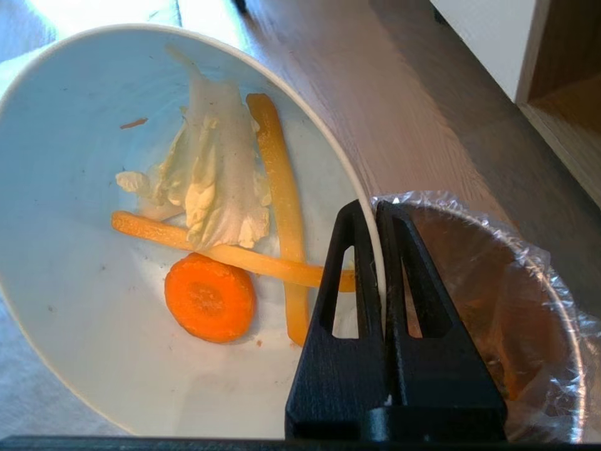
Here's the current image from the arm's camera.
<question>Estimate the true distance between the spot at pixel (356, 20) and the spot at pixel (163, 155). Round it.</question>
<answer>85 centimetres</answer>
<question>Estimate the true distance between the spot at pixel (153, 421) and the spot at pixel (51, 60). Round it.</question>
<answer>11 centimetres</answer>
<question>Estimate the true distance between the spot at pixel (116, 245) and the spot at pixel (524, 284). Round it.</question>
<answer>22 centimetres</answer>
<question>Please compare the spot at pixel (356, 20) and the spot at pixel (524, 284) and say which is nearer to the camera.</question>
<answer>the spot at pixel (524, 284)</answer>
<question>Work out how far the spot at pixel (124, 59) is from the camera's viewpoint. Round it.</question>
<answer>11 centimetres</answer>
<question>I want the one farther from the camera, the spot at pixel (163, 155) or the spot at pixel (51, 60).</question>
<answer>the spot at pixel (163, 155)</answer>
